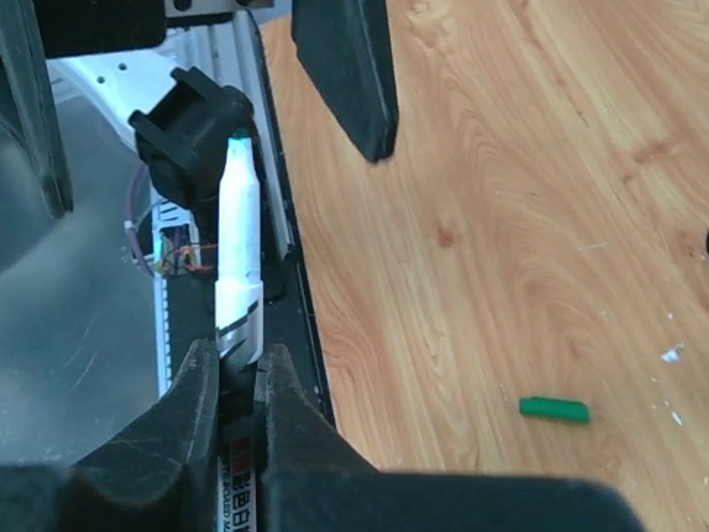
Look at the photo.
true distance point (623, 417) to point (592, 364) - 3.8 centimeters.
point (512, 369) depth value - 44.8 centimeters.
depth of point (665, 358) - 43.3 centimeters.
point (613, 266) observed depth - 47.2 centimeters.
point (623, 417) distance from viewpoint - 41.9 centimeters.
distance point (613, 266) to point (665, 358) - 7.4 centimeters.
